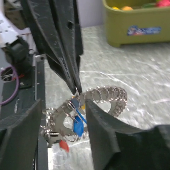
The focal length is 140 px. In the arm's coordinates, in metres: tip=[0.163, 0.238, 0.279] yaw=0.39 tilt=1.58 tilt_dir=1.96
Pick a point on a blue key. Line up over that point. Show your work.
Blue key: pixel (77, 124)
Where the gripper would land: (78, 160)
Error right in the image ≈ 0.012 m
Error up in the image ≈ -0.004 m
Image right, in the arm's axes = (cos(yaw), sin(yaw)) = (cos(0.39), sin(0.39)) = (0.925, 0.380)
Image up, in the arm's axes = (-sin(yaw), cos(yaw)) = (-0.380, 0.925)
Move = error right · image right + error up · image up = 0.012 · (0.925, 0.380) + (-0.004) · (-0.380, 0.925) = (0.013, 0.001) m
Target = tip + move = (0.163, 0.238) + (0.013, 0.001) = (0.176, 0.239) m
Distance to move = √(0.013² + 0.001²) = 0.013 m
Already lined up (within 0.02 m)? 0.013 < 0.02, so yes
